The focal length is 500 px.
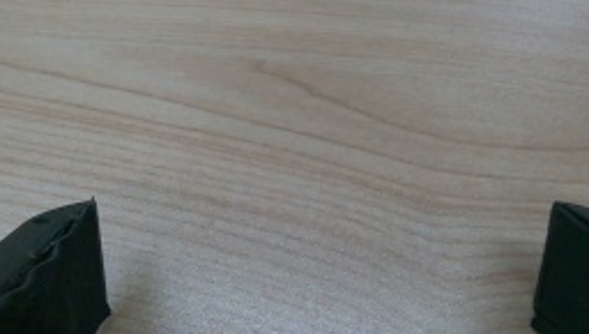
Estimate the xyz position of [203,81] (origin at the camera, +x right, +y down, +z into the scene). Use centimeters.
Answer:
(-2.3, -2.1, 12.6)

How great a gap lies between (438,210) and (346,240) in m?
0.021

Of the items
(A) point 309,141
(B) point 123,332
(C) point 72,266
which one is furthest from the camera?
(A) point 309,141

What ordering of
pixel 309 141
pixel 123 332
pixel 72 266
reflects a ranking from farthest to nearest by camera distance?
1. pixel 309 141
2. pixel 123 332
3. pixel 72 266

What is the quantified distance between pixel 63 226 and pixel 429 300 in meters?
0.070

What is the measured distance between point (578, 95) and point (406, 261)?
0.203ft

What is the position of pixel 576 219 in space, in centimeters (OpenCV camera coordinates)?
(4.3, 0.8, 7.7)

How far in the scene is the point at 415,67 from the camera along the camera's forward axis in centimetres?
12.8

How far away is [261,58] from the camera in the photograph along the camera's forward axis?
13.0 centimetres

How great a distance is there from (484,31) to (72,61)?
0.108m

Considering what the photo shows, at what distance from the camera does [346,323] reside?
9.8 centimetres

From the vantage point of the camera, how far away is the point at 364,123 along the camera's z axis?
0.395ft

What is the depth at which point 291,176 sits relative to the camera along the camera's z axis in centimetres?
11.4

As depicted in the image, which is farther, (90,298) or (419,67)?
(419,67)

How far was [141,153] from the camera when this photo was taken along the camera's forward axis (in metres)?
0.117

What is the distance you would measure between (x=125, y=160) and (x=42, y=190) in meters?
0.020

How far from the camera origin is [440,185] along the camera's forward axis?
112mm

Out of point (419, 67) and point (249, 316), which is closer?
point (249, 316)

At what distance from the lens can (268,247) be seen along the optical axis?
106 millimetres

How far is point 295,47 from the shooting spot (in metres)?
0.131

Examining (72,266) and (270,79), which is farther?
(270,79)

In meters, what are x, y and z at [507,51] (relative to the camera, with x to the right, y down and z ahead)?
(0.054, -0.029, 0.130)

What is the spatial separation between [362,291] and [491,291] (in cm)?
2.6
